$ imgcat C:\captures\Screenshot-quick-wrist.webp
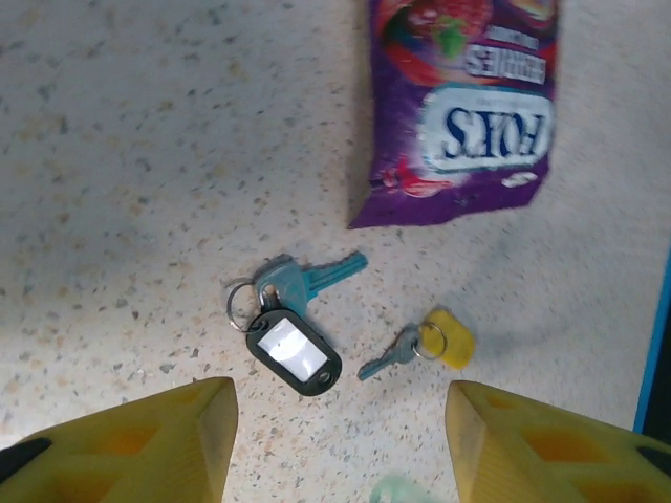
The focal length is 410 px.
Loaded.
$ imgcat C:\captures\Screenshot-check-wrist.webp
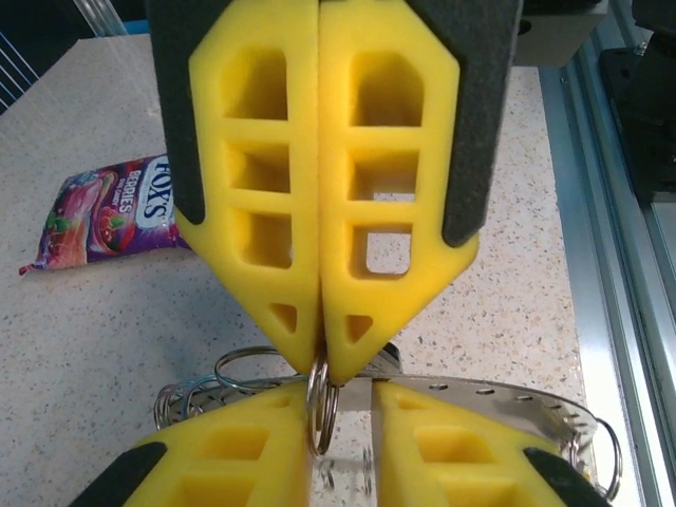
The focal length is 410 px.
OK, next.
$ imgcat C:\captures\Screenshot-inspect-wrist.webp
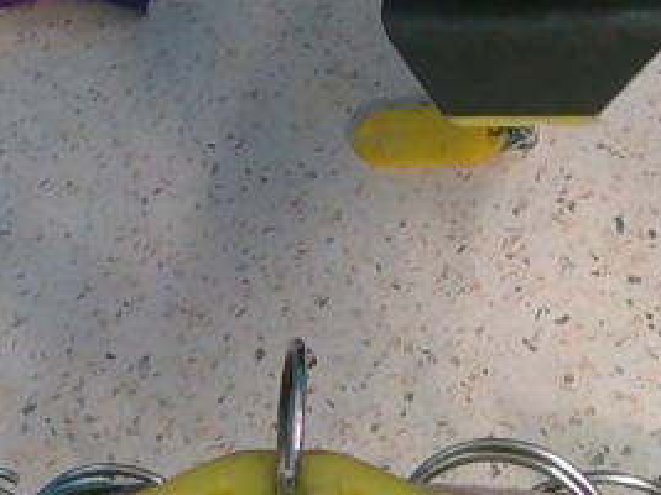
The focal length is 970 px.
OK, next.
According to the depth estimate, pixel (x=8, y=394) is 30.1 centimetres from the camera.
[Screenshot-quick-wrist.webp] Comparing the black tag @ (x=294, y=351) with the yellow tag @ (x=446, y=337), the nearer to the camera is the black tag.
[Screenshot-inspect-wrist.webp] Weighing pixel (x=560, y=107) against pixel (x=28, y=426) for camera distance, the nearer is pixel (x=560, y=107).
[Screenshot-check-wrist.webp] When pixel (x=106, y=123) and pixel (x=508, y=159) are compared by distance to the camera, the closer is pixel (x=508, y=159).
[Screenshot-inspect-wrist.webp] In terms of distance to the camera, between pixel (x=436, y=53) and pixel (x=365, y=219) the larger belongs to pixel (x=365, y=219).
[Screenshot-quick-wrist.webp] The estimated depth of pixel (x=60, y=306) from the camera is 11.4 centimetres.
